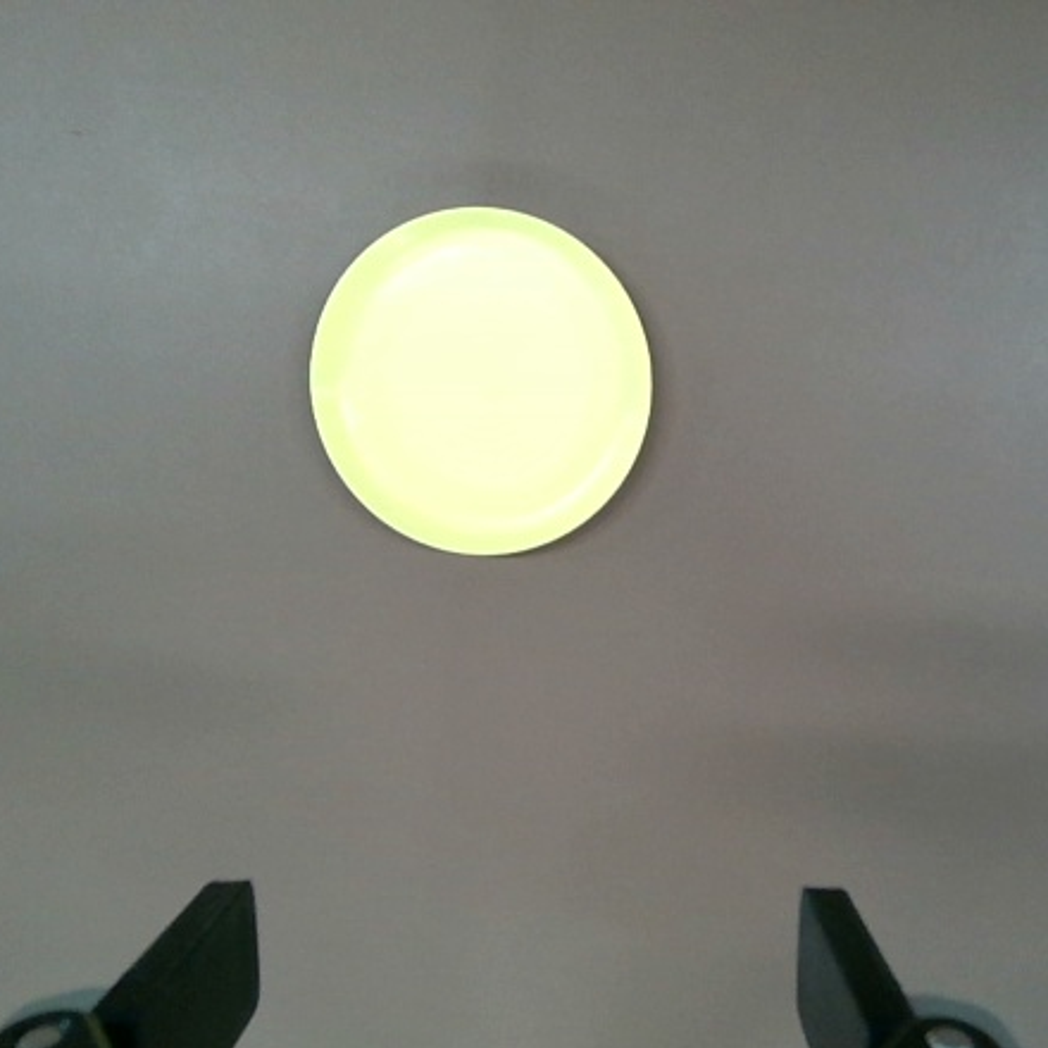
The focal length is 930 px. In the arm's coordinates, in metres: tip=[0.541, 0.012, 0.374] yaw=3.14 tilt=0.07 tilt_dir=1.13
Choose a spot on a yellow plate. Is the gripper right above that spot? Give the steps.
Yellow plate: at (479, 346)
Where the gripper would land: (592, 563)
Offset right in the image ~ -0.060 m
Offset up in the image ~ 0.123 m
Image right, in the arm's axes = (cos(yaw), sin(yaw)) = (cos(3.14), sin(3.14)) = (-1.000, 0.002)
Image up, in the arm's axes = (-sin(yaw), cos(yaw)) = (-0.002, -1.000)
Move = offset right * image right + offset up * image up = -0.060 * (-1.000, 0.002) + 0.123 * (-0.002, -1.000) = (0.060, -0.123) m
Target = tip + move = (0.541, 0.012) + (0.060, -0.123) = (0.601, -0.111) m
Distance to move = sqrt(0.060**2 + (-0.123)**2) = 0.137 m
Lined up (within 0.02 m)? 0.137 >= 0.02, so no
